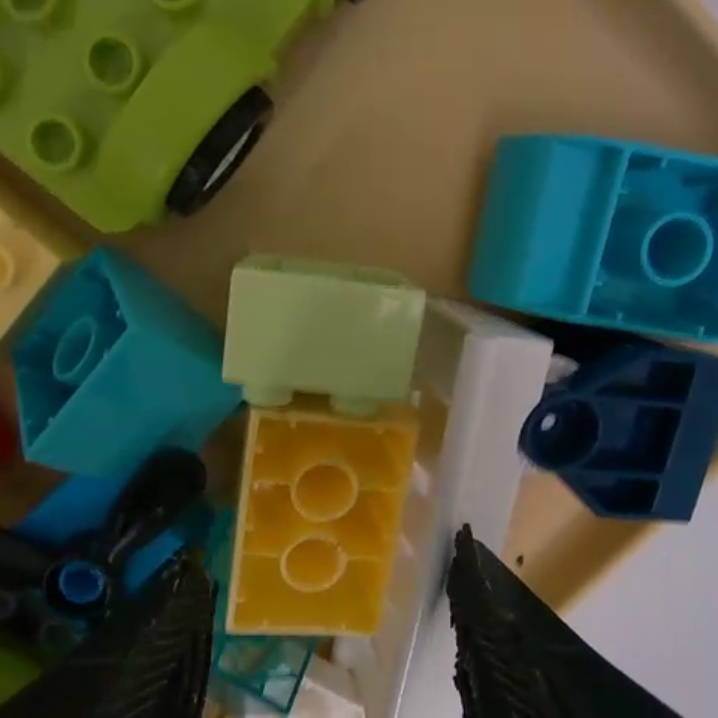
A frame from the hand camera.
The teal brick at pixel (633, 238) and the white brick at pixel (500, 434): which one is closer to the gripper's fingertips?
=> the white brick
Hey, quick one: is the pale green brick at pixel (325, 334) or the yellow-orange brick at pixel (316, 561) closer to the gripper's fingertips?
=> the yellow-orange brick
